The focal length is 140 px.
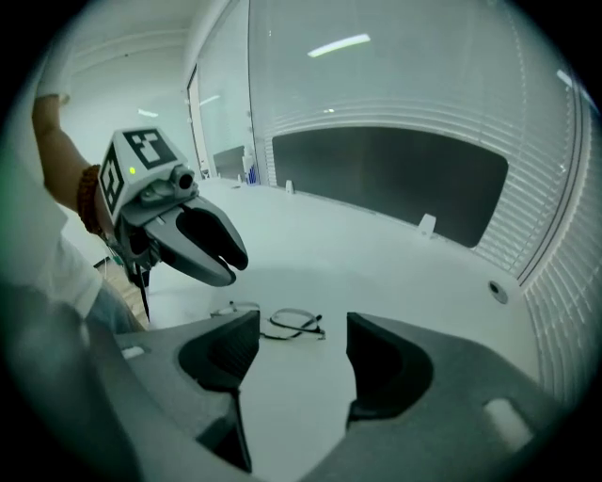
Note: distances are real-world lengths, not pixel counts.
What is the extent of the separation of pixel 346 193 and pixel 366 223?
0.447 feet

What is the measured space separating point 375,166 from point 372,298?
343mm

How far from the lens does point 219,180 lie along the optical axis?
113.5 centimetres

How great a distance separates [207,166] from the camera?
125.4 cm

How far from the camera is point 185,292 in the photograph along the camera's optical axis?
20.7 cm

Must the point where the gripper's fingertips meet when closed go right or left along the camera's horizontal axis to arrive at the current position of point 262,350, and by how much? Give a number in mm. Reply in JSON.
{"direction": "left", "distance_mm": 41}

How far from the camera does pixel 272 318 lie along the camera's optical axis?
0.181 metres

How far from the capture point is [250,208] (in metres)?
0.510

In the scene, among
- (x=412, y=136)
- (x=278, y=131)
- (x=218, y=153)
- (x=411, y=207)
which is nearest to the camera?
(x=412, y=136)

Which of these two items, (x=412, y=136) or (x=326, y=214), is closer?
(x=412, y=136)

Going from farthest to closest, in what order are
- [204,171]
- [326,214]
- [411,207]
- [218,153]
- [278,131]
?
[204,171] → [218,153] → [278,131] → [326,214] → [411,207]

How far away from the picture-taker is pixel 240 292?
21.5 cm

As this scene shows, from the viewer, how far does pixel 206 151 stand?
1261mm

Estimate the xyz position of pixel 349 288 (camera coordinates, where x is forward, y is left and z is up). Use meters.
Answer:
(0.215, -0.076, -0.077)

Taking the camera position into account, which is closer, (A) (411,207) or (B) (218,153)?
(A) (411,207)

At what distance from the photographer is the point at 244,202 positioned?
1.873 feet

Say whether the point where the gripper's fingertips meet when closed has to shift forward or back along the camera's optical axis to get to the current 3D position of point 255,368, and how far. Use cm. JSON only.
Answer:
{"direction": "forward", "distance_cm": 2.1}

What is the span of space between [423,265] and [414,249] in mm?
53

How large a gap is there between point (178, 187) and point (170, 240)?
64mm

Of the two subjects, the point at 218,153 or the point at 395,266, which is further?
the point at 218,153

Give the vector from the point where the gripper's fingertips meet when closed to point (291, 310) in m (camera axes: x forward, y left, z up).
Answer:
(0.084, 0.009, -0.047)

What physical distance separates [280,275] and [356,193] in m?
0.349

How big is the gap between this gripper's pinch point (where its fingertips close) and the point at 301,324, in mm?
90

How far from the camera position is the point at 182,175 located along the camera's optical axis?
120 millimetres

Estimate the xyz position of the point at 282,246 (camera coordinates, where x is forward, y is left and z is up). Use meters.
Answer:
(0.314, 0.044, -0.013)

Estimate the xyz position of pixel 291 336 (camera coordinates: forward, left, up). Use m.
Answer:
(0.161, 0.014, -0.123)

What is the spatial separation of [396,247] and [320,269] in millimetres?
189
